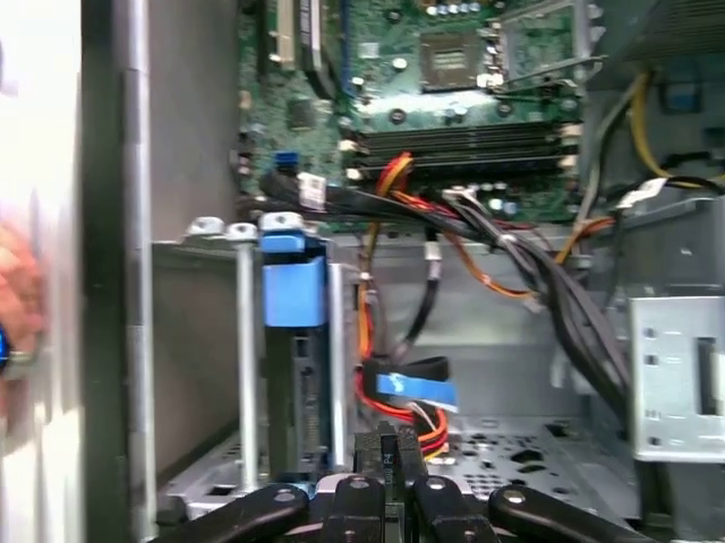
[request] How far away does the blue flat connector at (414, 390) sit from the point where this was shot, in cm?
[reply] 20.9 cm
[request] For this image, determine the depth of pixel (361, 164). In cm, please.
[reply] 31.3 cm
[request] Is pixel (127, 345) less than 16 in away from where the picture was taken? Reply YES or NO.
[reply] YES
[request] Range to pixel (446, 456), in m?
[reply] 0.281 m
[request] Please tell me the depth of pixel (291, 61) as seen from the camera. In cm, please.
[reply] 32.5 cm
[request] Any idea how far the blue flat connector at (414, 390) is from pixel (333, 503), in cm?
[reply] 11.2 cm
